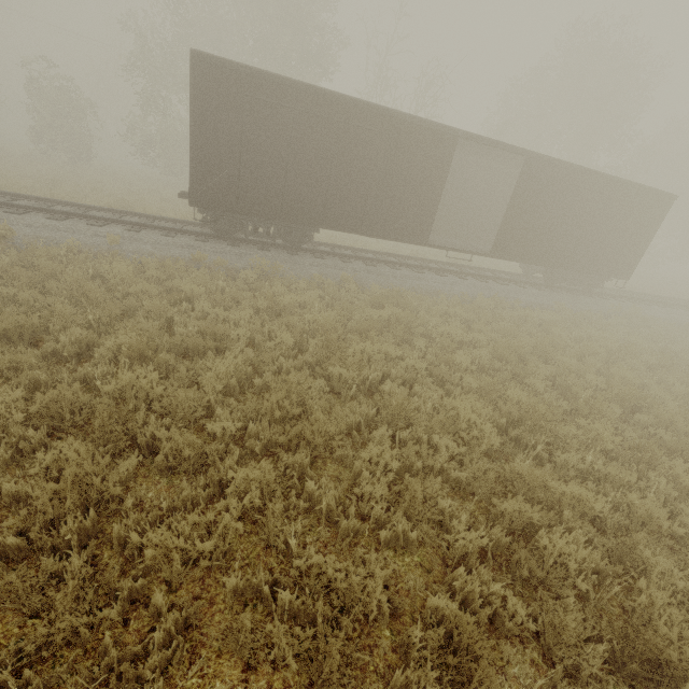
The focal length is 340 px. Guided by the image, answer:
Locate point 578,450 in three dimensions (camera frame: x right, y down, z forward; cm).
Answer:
(390, 177, 574)

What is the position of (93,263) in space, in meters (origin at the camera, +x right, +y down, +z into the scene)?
(-6.44, -2.08, 8.82)

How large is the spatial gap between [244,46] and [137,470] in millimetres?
28536

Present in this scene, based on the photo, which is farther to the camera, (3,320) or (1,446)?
(3,320)

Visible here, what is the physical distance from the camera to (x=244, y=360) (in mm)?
6227

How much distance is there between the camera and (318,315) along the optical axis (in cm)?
792

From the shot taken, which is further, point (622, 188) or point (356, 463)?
point (622, 188)

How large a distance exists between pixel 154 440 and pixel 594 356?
10991mm

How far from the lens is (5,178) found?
48.8 feet

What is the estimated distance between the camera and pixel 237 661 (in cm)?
271

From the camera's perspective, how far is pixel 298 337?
7.14 meters

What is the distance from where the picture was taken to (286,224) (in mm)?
11562

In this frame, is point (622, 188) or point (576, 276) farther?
point (576, 276)

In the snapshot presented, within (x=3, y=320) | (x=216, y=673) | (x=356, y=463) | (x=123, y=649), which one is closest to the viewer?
(x=123, y=649)

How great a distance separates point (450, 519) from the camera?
4184 millimetres

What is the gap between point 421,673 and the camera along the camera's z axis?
2.55 metres

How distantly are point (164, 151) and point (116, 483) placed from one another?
27.6m

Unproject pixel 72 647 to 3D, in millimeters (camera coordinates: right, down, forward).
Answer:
(-2044, 2278, 2590)

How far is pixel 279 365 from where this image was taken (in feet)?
21.0

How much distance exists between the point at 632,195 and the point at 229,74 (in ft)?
50.1

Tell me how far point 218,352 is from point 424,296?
302 inches

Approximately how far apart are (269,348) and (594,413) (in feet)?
21.8

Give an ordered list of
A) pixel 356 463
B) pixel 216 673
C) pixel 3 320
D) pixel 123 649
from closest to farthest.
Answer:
pixel 123 649, pixel 216 673, pixel 356 463, pixel 3 320
